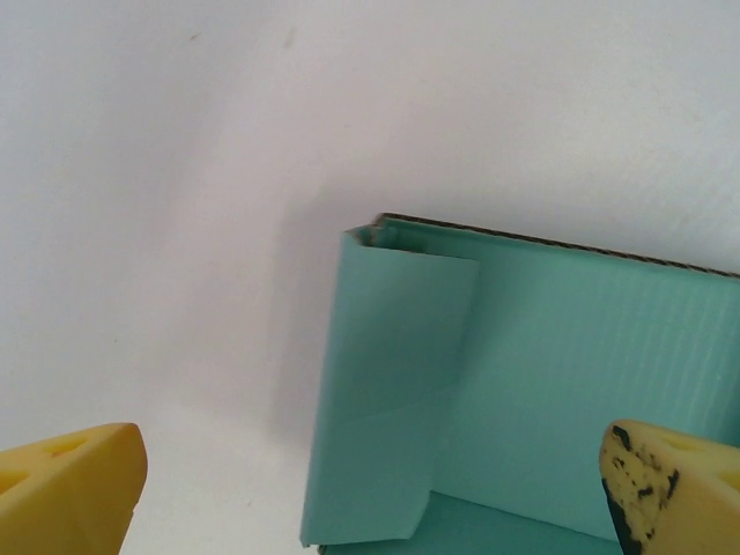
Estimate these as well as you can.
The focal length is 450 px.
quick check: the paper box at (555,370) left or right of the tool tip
Right
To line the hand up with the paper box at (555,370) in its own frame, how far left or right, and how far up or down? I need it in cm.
Right: 6.3 cm / down: 2.6 cm
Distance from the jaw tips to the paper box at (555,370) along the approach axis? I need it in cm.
5.9 cm
